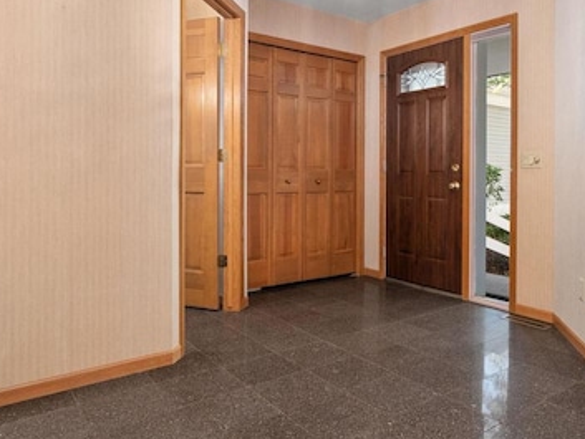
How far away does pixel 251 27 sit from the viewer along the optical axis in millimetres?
3898

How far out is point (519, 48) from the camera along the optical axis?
3.08m

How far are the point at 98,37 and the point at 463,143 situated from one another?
8.37ft

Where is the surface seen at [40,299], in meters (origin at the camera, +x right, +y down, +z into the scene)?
(-1.06, 0.33, 2.34)

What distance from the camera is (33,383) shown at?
7.70 feet

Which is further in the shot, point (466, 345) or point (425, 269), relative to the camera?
point (425, 269)

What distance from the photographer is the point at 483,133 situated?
361 cm

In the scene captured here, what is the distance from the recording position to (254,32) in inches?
154

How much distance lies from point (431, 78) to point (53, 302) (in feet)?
10.1

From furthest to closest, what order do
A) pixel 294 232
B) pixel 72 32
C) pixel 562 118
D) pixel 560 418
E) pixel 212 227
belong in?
pixel 294 232 > pixel 212 227 > pixel 562 118 > pixel 72 32 > pixel 560 418

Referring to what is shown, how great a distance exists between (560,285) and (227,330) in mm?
2122

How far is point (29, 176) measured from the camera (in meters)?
2.26

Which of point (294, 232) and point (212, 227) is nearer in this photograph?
point (212, 227)

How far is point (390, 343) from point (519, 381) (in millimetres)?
780

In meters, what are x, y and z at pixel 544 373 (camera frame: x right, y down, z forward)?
(1.25, 0.76, 2.25)

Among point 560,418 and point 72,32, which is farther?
point 72,32

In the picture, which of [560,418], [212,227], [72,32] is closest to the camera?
[560,418]

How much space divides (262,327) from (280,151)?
5.17ft

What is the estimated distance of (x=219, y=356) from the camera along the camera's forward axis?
274 cm

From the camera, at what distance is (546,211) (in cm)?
300

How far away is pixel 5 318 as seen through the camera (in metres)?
2.28

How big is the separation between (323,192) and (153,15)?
2.30 meters

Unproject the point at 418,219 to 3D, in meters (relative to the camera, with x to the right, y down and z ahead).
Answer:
(1.11, 0.00, 4.03)
